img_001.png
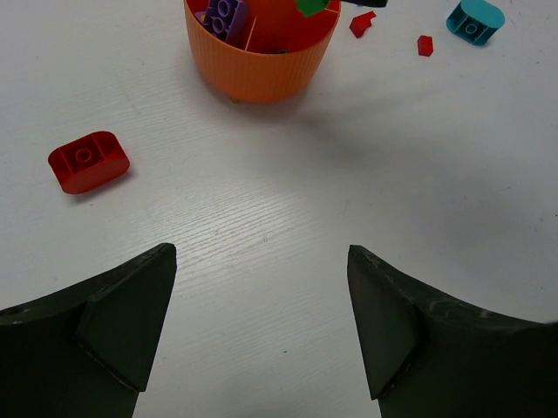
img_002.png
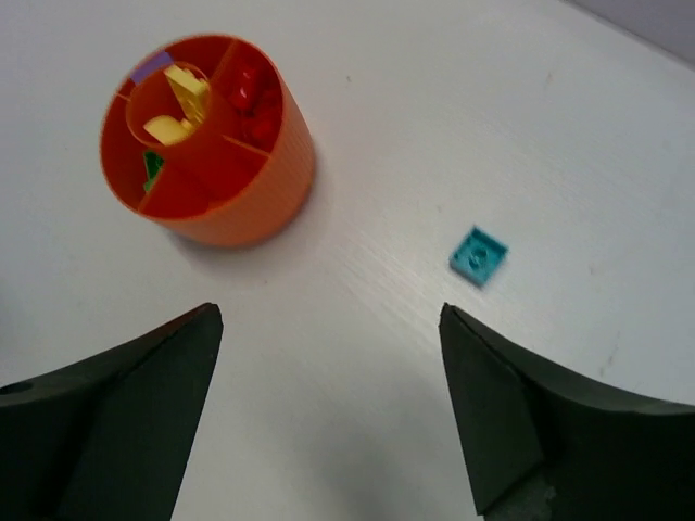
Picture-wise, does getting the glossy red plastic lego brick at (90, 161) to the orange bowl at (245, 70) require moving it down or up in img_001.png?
Up.
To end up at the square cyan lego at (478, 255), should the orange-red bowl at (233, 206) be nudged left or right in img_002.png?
Right.
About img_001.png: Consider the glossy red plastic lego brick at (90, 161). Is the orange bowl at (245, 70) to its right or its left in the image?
Right.
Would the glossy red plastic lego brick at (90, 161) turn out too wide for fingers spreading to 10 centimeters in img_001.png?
No.
